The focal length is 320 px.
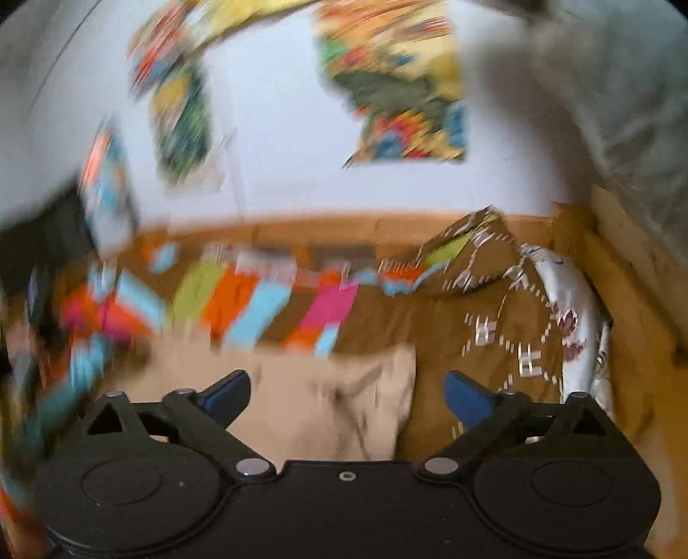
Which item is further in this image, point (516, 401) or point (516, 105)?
point (516, 105)

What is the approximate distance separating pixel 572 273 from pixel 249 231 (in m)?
0.65

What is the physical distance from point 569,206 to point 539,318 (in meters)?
0.30

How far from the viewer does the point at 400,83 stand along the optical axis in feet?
1.65

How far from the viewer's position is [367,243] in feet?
2.01

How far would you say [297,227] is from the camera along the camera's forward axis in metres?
0.65

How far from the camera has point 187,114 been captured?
0.68m

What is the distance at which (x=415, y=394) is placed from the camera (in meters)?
0.37

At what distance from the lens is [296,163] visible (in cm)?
66.1

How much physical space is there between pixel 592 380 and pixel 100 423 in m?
0.40

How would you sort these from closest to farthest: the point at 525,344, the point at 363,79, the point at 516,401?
the point at 516,401
the point at 525,344
the point at 363,79

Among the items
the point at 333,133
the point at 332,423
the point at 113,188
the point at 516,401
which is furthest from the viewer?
the point at 113,188

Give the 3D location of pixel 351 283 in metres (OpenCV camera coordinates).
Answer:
(0.001, -0.028, 0.613)

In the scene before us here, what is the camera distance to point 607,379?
10.36 inches

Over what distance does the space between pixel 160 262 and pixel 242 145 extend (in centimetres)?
33.9

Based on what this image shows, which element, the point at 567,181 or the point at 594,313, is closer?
the point at 594,313

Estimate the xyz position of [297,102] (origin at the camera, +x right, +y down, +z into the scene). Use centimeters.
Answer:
(-11.5, -41.6, 58.8)

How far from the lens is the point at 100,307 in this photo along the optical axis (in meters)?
0.57

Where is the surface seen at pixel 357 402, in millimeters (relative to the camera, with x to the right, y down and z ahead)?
(7, 130, 391)

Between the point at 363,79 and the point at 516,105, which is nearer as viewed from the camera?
the point at 516,105

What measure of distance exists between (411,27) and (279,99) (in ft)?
1.06

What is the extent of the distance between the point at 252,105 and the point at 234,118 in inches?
2.45

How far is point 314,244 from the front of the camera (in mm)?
664
